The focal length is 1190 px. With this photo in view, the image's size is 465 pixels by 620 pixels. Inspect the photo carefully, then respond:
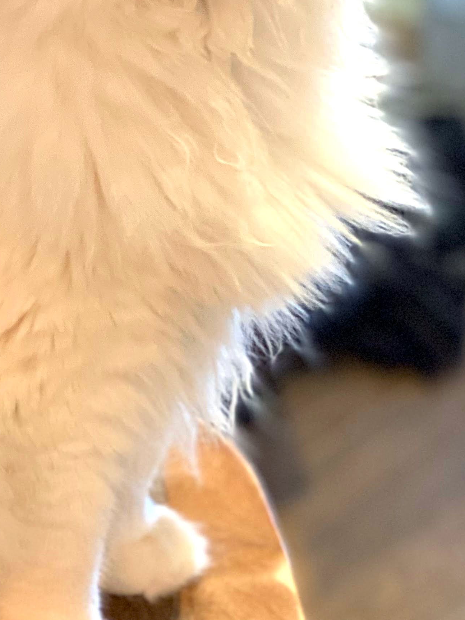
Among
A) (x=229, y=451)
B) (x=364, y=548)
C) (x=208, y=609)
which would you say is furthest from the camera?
(x=364, y=548)

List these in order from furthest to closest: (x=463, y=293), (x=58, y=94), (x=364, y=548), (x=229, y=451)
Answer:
1. (x=463, y=293)
2. (x=364, y=548)
3. (x=229, y=451)
4. (x=58, y=94)

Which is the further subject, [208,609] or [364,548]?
[364,548]

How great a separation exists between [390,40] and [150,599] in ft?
6.95

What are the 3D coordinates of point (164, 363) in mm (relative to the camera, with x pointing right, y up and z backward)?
(-44, -34, -773)

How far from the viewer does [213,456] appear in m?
1.07

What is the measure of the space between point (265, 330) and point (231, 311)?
8 centimetres

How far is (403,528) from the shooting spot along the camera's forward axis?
76.3 inches

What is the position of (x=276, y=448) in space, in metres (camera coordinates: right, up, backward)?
(0.07, -0.23, -2.07)

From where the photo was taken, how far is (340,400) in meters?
2.20

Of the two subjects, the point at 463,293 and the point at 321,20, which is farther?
the point at 463,293

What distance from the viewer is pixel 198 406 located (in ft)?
2.81

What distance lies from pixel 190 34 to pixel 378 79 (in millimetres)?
260

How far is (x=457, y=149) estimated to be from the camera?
2541 mm

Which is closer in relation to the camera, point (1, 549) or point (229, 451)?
point (1, 549)

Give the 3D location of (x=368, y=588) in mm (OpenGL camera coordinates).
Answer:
(195, -404, -1825)

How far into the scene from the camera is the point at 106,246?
0.72 metres

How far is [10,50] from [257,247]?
19cm

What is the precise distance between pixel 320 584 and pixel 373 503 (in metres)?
0.21

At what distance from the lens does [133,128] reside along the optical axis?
703 millimetres

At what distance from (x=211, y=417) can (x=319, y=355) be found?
137 cm

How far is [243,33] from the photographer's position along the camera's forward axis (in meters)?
0.69

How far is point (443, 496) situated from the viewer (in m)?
2.00
